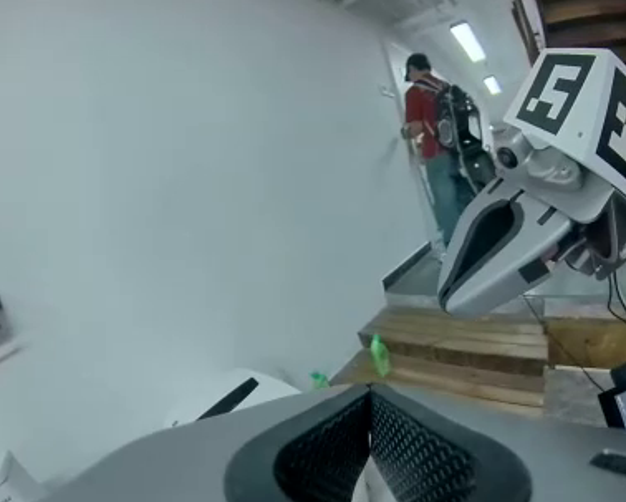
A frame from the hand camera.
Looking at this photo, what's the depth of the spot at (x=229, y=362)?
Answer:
~984 mm
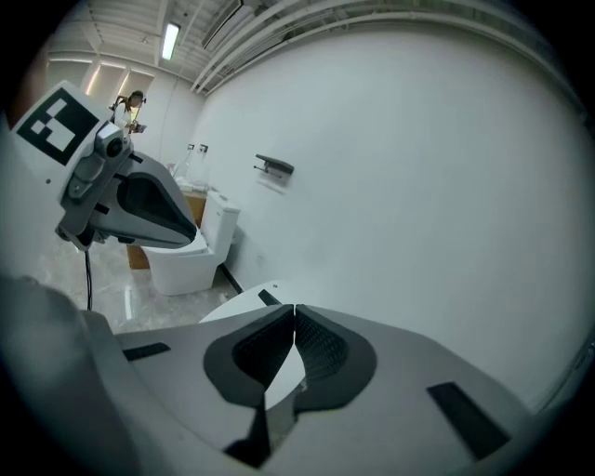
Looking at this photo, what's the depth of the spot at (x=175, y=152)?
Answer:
~2823 mm
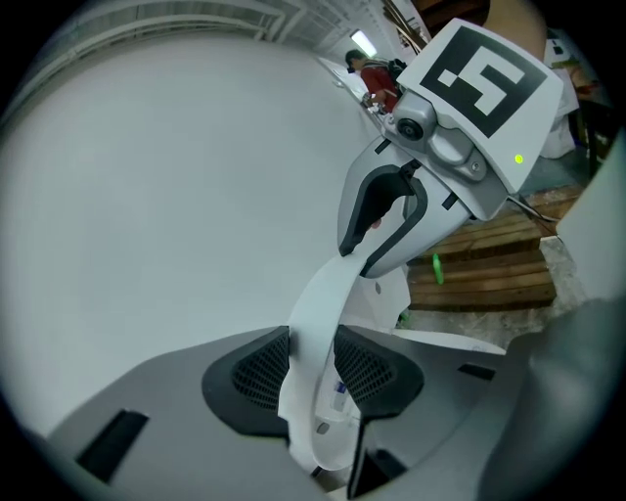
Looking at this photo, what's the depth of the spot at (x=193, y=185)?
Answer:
~339 mm
